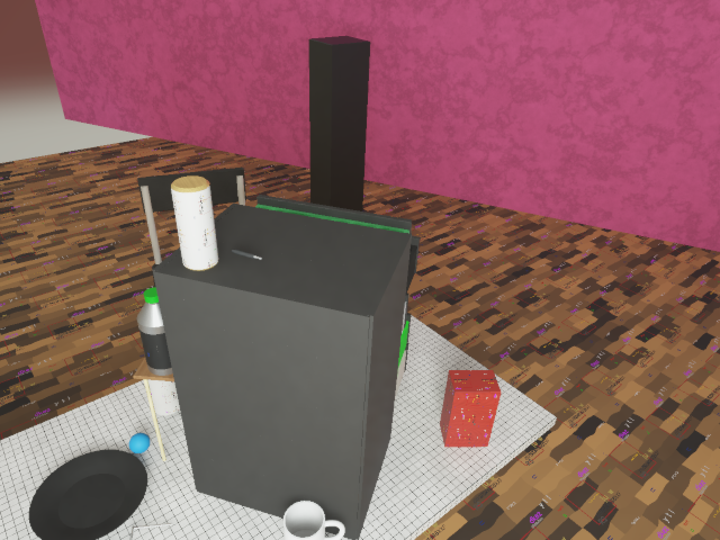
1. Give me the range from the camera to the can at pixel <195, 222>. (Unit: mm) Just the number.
756
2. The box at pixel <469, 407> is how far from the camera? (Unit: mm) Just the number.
1129
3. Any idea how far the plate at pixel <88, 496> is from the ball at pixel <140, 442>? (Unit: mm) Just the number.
132
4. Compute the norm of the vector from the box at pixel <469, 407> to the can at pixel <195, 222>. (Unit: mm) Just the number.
697
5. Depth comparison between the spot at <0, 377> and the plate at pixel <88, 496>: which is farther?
spot at <0, 377>
